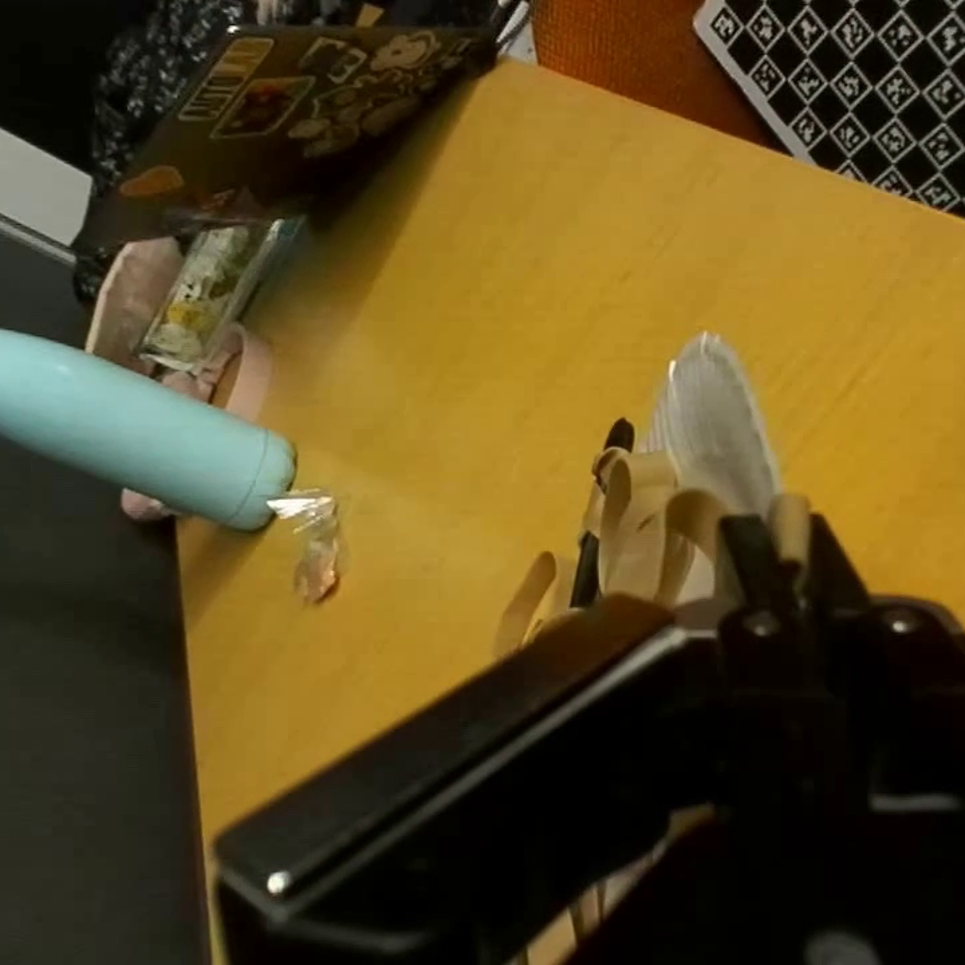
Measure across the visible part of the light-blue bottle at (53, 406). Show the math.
Real size ≈ 6.3 cm
Edges: (35, 450), (77, 350)
Size in pixels = sqrt((77 - 35)^2 + (450 - 350)^2) = 108 px
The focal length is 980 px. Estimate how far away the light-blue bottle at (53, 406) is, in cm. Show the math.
Distance = focal length * real size / size in pixels = 980 * 6.3 / 108 = 57.2 cm
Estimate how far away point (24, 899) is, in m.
0.487
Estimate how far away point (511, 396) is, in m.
0.484
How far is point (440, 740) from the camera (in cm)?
10.2
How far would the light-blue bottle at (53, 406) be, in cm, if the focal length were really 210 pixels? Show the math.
Distance = focal length * real size / size in pixels = 210 * 6.3 / 108 = 12.2 cm
